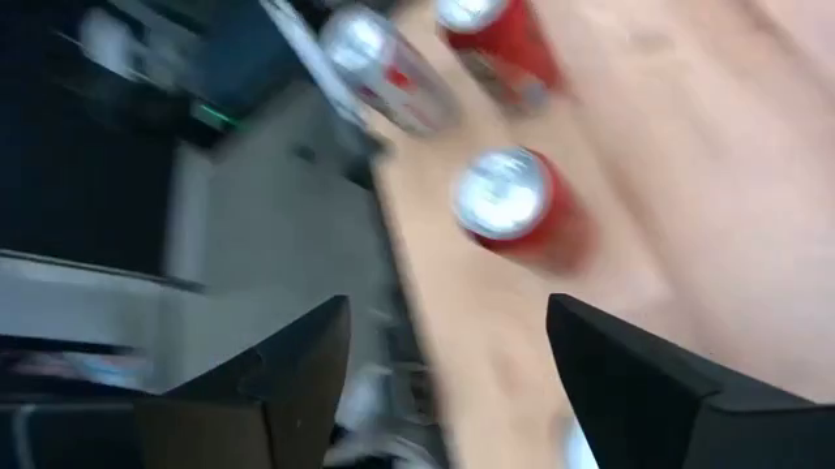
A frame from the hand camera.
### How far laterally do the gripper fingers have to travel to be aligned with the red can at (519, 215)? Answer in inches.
1.8 in to the right

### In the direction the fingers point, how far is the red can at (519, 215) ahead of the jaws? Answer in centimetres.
12.3 cm

